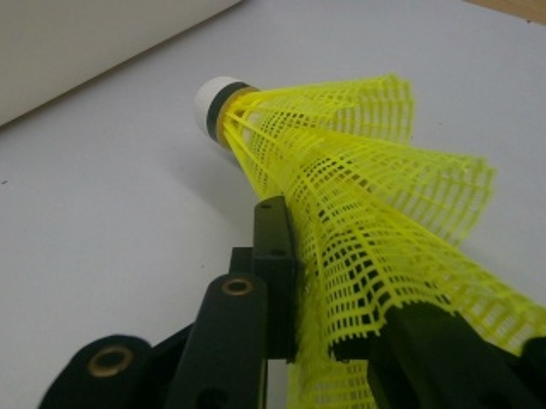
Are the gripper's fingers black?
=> Yes, the gripper's fingers are black.
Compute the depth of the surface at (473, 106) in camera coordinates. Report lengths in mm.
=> It's about 193 mm away.
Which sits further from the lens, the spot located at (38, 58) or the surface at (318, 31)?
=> I'd go with the surface at (318, 31).
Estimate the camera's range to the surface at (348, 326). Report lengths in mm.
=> Looks like 67 mm.
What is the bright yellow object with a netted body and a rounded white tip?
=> It is a badminton shuttlecock.
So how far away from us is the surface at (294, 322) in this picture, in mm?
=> I'd say 79 mm.
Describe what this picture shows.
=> A black gripper reaches toward a yellow plastic shuttlecock lying on a pale surface.
